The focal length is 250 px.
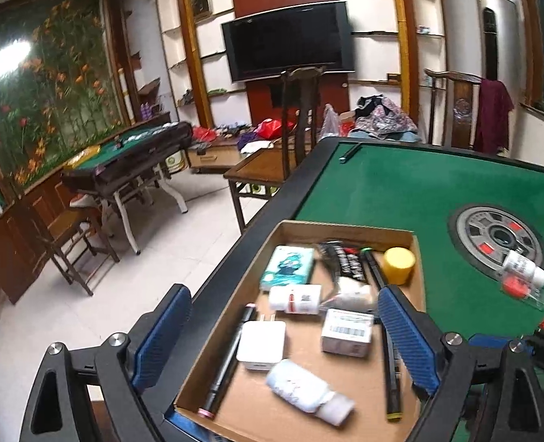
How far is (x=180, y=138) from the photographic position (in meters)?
1.659

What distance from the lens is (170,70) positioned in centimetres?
234.6

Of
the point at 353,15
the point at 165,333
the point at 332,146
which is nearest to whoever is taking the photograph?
the point at 165,333

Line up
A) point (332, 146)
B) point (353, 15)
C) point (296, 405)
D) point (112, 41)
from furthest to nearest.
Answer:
point (112, 41) → point (353, 15) → point (332, 146) → point (296, 405)

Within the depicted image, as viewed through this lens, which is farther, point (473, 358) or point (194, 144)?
point (194, 144)

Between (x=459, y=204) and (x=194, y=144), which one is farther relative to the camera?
(x=194, y=144)

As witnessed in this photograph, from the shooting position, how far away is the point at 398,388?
17.1 centimetres

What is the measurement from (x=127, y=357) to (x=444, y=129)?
231.8 cm

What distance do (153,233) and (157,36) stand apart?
7.975ft

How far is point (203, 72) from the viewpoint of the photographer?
2.410 m

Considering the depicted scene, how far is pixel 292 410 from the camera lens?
0.185m

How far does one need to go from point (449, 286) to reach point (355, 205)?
0.236 m

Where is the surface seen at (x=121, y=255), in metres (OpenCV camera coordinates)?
(-1.172, 0.274, 1.683)

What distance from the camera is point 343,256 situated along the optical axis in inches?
11.58

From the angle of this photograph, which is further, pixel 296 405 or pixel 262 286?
pixel 262 286

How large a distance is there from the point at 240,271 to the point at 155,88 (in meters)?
3.305

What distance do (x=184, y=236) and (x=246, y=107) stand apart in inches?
62.43

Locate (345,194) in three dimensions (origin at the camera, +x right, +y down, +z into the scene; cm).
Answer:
(14.8, -5.3, 48.8)

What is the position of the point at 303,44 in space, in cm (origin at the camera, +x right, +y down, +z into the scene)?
(25.7, -155.6, 178.9)

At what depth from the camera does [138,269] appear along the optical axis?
5.018 feet

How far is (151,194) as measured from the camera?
2497 millimetres

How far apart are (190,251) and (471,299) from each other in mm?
1602

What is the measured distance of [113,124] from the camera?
2.406 metres
